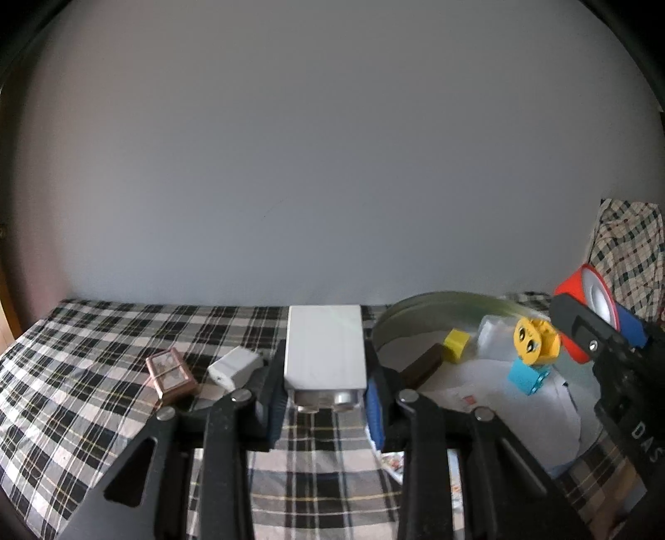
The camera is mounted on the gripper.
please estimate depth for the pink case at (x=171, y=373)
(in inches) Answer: Depth: 8.4 inches.
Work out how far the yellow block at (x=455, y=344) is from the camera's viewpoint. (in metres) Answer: It's about 0.253 metres away.
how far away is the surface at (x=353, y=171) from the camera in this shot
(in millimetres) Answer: Its depth is about 331 millimetres.
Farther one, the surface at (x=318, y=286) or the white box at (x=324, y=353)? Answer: The surface at (x=318, y=286) is deeper.
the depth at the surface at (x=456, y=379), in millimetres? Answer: Maybe 237 millimetres.
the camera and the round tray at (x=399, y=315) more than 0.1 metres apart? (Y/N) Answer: Y.
